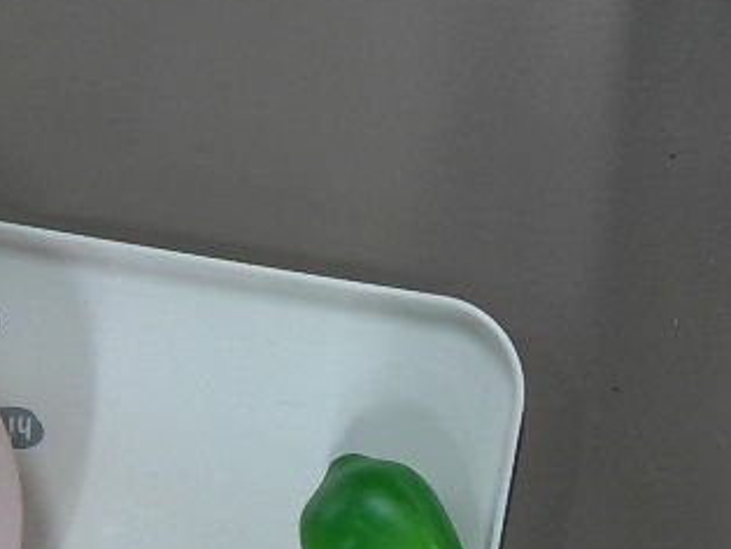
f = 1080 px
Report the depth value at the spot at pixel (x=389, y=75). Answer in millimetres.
414 millimetres
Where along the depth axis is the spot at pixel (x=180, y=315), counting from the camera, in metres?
0.430 metres
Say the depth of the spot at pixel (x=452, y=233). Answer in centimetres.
40.0 centimetres
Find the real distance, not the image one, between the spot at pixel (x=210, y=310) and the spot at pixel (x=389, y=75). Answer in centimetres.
11.4 centimetres
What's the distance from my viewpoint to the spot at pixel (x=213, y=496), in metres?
0.419 metres
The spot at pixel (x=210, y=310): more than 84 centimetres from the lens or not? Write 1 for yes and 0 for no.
0
